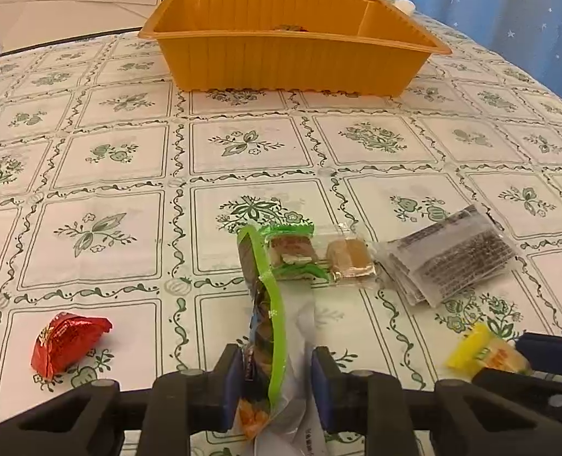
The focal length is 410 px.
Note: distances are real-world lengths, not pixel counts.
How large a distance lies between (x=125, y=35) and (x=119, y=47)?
64 mm

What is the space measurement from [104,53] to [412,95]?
0.374 meters

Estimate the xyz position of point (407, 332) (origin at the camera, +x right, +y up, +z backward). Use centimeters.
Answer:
(6.2, -5.0, -18.8)

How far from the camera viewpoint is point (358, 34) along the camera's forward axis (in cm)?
48.4

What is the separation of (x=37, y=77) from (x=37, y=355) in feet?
1.283

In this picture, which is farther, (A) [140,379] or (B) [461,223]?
(B) [461,223]

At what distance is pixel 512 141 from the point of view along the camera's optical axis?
34.8cm

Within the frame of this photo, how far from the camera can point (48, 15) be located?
0.472 meters

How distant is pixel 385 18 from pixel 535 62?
657 millimetres

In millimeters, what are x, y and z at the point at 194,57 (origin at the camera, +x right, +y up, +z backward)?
(-74, 147, -324)

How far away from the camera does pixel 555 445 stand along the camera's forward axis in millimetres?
55

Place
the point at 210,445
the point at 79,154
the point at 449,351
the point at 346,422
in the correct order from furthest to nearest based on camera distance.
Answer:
the point at 79,154 > the point at 449,351 > the point at 210,445 > the point at 346,422

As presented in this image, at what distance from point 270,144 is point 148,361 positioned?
18.9 centimetres

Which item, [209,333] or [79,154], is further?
[79,154]

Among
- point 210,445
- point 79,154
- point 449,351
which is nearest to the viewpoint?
point 210,445

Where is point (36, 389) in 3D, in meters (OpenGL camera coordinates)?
(-0.111, -0.072, -0.150)

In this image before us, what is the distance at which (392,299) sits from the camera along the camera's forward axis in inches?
7.94

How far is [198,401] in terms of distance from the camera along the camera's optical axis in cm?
8.8

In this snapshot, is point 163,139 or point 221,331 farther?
point 163,139

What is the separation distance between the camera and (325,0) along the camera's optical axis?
1.513ft

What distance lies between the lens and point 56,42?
505 millimetres

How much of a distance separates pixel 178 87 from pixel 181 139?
8.5cm

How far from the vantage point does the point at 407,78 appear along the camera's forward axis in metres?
0.359
